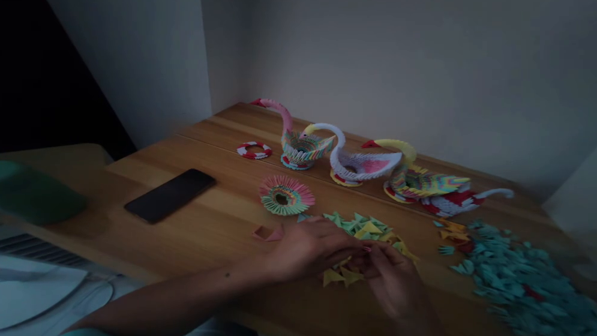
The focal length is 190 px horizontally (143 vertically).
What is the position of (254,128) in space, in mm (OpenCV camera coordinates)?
(-169, -199, 711)

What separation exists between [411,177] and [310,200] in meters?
0.339

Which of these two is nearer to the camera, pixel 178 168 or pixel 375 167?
pixel 178 168

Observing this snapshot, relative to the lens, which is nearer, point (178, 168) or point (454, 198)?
point (178, 168)

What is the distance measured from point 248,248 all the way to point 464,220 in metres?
0.564

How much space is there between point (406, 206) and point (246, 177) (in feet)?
1.469

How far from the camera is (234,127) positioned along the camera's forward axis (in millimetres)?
685

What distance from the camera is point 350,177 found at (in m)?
0.490

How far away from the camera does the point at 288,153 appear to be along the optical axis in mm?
490

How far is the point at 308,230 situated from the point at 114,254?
0.323 m

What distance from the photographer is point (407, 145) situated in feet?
1.409

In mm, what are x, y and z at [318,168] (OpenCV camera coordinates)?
(57, 3, 566)

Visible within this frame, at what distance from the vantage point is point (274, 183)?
418mm

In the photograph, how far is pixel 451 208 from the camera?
20.07 inches

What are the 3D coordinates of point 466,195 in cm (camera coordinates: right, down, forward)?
(40.0, 8.5, 48.1)

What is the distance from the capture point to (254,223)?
14.88 inches

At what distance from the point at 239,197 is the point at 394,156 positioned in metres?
0.387

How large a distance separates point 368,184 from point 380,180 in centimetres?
4.3

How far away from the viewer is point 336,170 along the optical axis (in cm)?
49.3

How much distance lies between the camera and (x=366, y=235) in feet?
1.237
